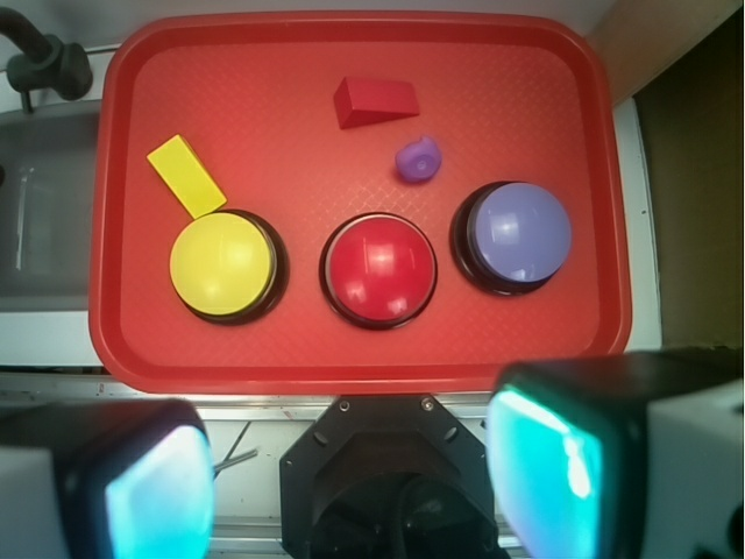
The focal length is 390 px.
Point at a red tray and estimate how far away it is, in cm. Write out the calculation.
Position in the image: (513, 90)
Edge pixels: (94, 203), (621, 203)
Size in pixels = 621 - 94 = 527 px
Physical size ≈ 41.2 cm
Depth = focal length * physical size / size in pixels = 390 * 41.2 / 527 = 30.5 cm
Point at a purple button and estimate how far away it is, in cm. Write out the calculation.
Position in the image: (524, 230)
Edge pixels: (522, 183), (522, 282)
Size in pixels = 282 - 183 = 99 px
Physical size ≈ 7.1 cm
Depth = focal length * physical size / size in pixels = 390 * 7.1 / 99 = 28.0 cm
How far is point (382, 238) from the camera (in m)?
0.265
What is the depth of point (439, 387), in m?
0.275
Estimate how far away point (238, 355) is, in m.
0.290
